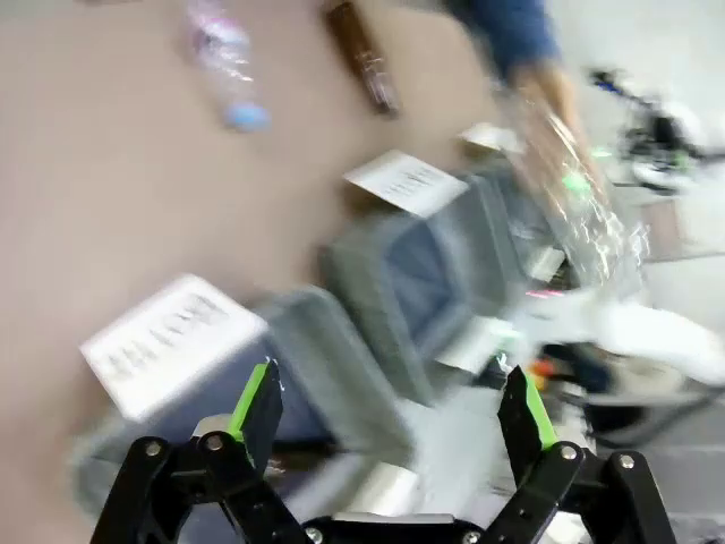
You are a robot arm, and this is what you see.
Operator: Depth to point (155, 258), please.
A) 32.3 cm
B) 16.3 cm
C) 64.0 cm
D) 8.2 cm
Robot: A) 32.3 cm
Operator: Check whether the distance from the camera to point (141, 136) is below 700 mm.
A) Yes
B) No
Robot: A) Yes
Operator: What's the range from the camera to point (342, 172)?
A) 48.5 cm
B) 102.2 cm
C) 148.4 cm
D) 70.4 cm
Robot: A) 48.5 cm
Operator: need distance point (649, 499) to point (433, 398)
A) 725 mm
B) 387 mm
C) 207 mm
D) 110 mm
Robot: B) 387 mm
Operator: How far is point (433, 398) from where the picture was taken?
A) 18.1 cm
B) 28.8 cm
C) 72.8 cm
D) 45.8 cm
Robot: D) 45.8 cm
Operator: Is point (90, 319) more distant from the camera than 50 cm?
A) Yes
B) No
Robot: B) No
